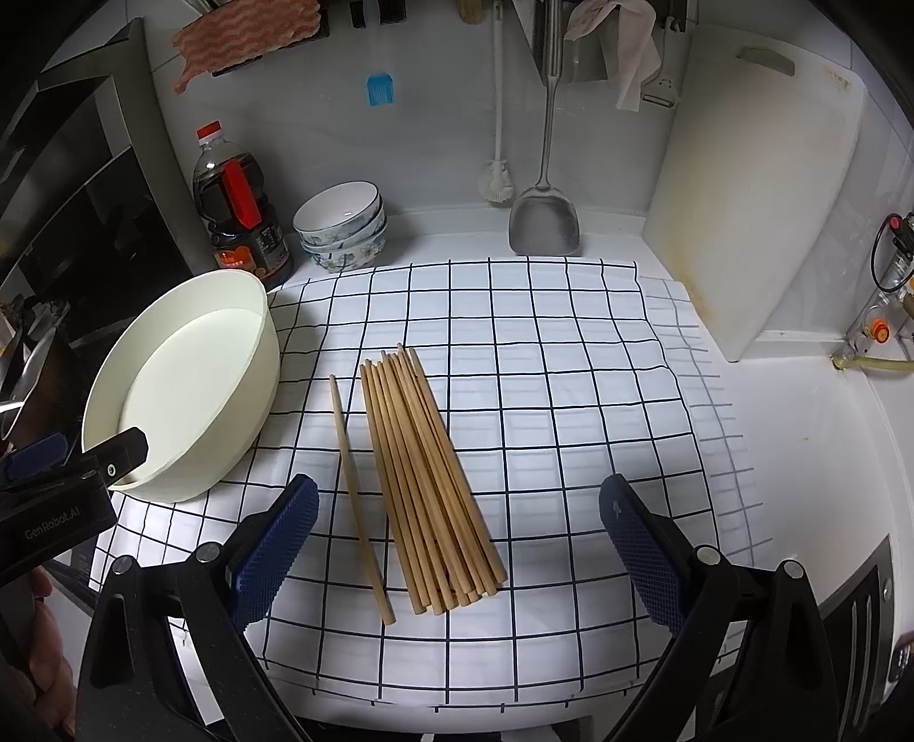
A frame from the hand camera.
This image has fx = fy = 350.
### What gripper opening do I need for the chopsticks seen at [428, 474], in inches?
My estimate is 2.7 in.

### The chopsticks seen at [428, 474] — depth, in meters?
About 0.281 m from the camera.

